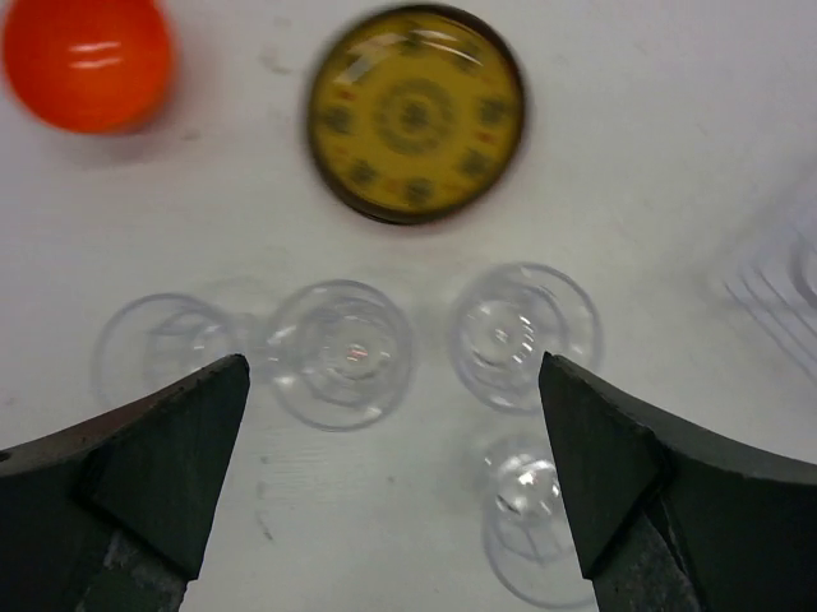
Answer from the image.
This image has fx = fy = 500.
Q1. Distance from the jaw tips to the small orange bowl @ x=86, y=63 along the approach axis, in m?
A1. Approx. 0.280 metres.

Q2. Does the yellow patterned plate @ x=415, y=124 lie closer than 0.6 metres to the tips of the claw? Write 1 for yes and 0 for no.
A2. 1

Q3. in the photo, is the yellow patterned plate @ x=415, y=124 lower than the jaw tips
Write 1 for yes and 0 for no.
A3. 0.

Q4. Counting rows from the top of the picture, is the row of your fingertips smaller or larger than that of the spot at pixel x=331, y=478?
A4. Smaller.

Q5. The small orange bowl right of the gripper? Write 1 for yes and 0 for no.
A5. 0

